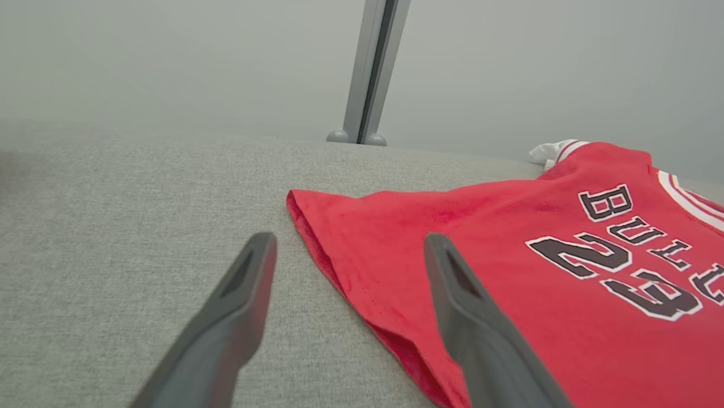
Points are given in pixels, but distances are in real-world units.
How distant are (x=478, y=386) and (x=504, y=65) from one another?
2.329ft

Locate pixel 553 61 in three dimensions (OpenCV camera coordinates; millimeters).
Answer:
(335, -249, 690)

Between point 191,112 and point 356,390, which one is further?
point 191,112

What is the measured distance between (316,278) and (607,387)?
0.16m

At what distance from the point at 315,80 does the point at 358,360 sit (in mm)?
556

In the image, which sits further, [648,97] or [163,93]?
[648,97]

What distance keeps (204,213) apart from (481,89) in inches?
23.19

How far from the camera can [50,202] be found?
0.24m

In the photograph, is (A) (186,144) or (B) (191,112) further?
(B) (191,112)

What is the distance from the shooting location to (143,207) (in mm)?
254

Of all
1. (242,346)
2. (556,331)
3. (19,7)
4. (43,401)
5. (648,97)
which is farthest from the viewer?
(648,97)

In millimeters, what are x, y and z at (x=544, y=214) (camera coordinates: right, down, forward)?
(139, 8, 300)

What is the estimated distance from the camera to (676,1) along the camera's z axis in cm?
65.0

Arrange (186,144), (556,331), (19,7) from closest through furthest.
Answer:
1. (556,331)
2. (186,144)
3. (19,7)

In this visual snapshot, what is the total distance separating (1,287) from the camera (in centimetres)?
18.6

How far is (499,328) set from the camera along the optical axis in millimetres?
74

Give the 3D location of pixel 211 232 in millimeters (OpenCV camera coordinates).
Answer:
(-93, 18, 244)

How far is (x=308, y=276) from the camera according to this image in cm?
22.4

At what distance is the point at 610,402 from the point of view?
0.599 feet

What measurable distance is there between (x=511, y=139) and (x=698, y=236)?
1.526ft

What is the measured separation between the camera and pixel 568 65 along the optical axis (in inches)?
27.51

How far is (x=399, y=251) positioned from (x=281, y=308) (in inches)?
3.30

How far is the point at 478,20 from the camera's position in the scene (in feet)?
2.09
